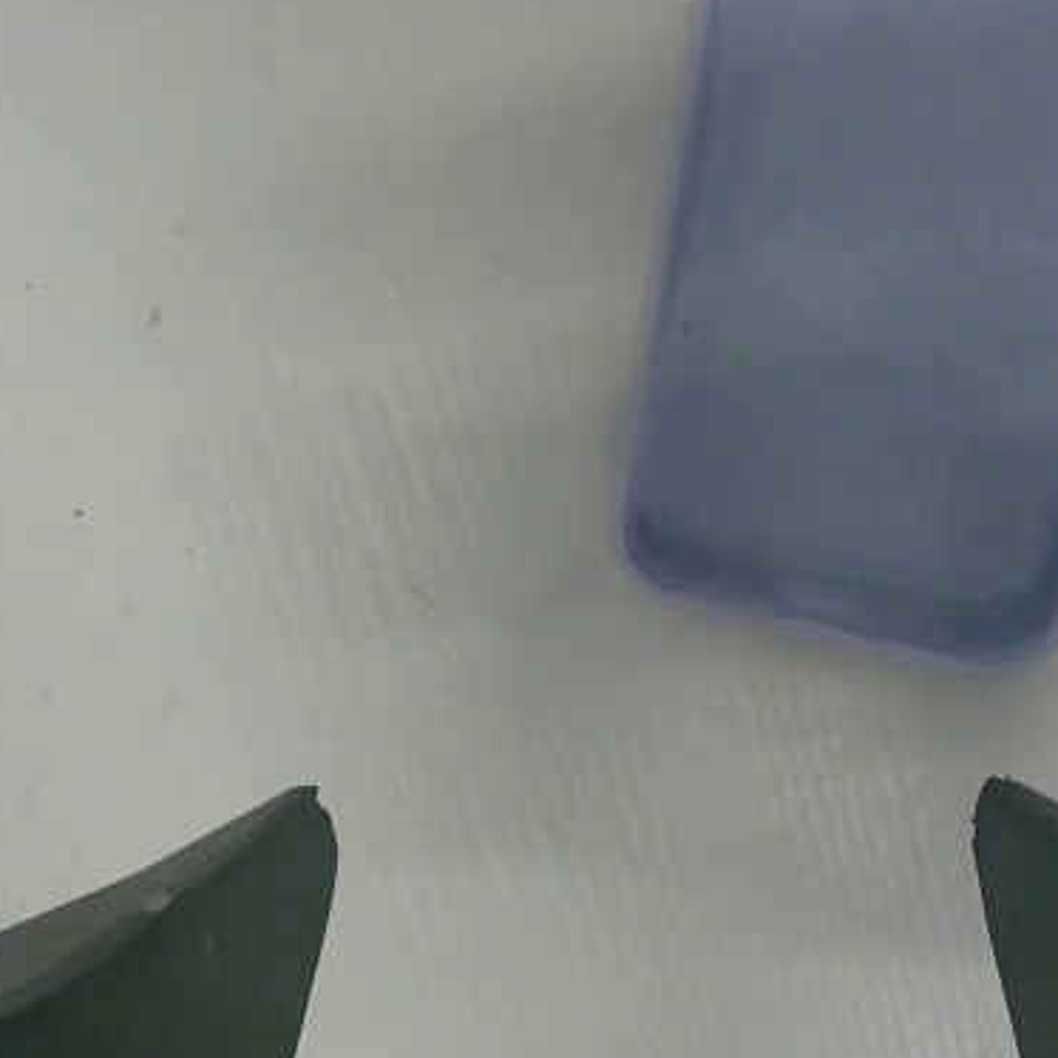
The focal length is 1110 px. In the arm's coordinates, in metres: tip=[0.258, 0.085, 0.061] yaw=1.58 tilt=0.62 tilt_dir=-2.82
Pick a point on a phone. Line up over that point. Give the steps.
Phone: at (940, 185)
Spot straight below the gripper: (717, 693)
Error right in the picture ~ 0.033 m
Error up in the picture ~ 0.082 m
Picture right, in the arm's axes = (cos(yaw), sin(yaw)) = (cos(1.58), sin(1.58)) = (-0.009, 1.000)
Picture up, in the arm's axes = (-sin(yaw), cos(yaw)) = (-1.000, -0.009)
Move = error right * picture right + error up * picture up = 0.033 * (-0.009, 1.000) + 0.082 * (-1.000, -0.009) = (-0.082, 0.032) m
Goal = tip + move = (0.258, 0.085) + (-0.082, 0.032) = (0.176, 0.117) m
Length of the move = sqrt((-0.082)**2 + 0.032**2) = 0.088 m
Lined up before moving (within 0.02 m)? 0.088 >= 0.02, so no
